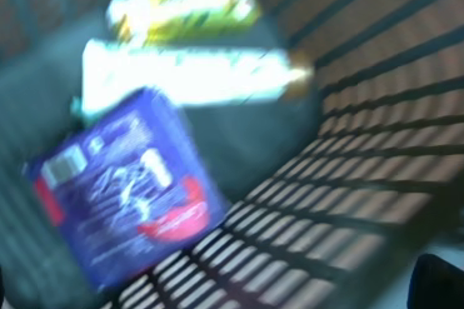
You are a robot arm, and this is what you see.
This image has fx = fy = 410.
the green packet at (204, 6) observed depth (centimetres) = 38.1
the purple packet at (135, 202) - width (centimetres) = 12.4
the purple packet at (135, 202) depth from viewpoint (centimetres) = 31.0
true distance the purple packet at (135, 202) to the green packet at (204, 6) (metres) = 0.193
